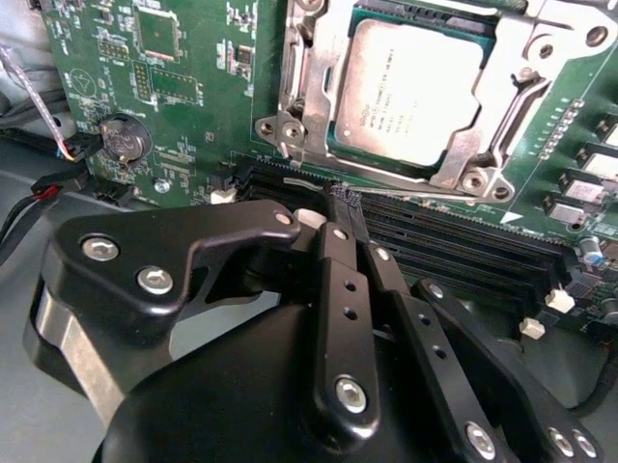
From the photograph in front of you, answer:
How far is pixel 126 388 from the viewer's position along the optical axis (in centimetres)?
6.1

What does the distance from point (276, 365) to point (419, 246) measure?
0.372ft

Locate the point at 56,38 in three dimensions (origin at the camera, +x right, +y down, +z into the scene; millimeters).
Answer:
(-102, -78, 153)

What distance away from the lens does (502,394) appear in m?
0.092

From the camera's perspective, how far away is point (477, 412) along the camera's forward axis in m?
0.072

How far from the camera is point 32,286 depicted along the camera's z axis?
0.161 m

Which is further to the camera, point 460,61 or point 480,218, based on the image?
point 480,218

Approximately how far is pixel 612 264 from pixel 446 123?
0.094 m

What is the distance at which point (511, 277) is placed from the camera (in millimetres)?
164

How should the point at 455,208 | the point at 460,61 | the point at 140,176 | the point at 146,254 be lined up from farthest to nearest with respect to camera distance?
the point at 140,176 → the point at 455,208 → the point at 460,61 → the point at 146,254

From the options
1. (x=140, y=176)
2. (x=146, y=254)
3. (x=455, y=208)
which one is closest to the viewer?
(x=146, y=254)

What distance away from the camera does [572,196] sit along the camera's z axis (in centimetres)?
13.0

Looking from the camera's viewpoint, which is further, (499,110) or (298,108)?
(298,108)

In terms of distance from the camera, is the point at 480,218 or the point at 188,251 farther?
the point at 480,218

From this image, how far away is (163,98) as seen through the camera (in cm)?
15.8

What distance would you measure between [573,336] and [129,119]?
0.750 ft

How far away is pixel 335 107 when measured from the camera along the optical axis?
5.24 inches

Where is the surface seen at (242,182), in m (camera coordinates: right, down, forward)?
(-0.027, -0.019, 0.159)

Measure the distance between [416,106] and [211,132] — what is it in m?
0.086

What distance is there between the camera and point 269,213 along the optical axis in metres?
0.111

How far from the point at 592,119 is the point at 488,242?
57 millimetres

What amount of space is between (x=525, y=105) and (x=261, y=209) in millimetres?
88

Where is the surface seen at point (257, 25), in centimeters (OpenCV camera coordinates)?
(-1.7, -6.9, 12.9)
